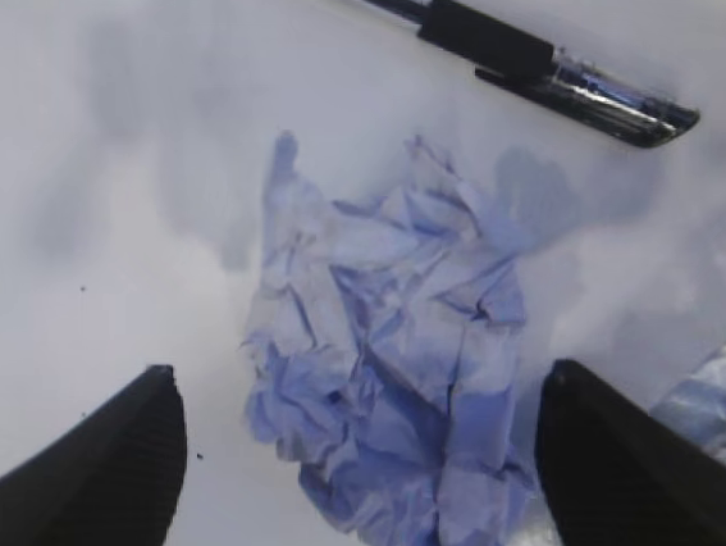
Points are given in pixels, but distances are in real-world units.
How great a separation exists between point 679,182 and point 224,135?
114 millimetres

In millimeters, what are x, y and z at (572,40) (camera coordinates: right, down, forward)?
(49, -54, 146)

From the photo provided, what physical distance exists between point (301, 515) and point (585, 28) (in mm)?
152

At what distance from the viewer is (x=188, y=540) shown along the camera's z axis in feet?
0.623

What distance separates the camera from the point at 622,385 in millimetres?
176

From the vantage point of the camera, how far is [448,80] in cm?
14.9

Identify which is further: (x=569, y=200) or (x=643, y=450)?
(x=569, y=200)

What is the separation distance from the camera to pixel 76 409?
175 millimetres

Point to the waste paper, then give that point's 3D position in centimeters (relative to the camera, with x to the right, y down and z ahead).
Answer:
[388,376], at (0.5, 2.1, 13.1)

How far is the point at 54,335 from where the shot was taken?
16.8cm

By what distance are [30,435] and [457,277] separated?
13.3 centimetres

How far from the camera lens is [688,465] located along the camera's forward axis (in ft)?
0.269

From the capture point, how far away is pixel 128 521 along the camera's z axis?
0.315ft

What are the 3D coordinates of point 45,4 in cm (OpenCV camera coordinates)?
(-7.2, -6.1, 14.2)

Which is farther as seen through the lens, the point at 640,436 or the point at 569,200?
the point at 569,200

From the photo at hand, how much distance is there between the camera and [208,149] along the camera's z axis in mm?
153

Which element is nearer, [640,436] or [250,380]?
[640,436]

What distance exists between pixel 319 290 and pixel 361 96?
0.060 metres
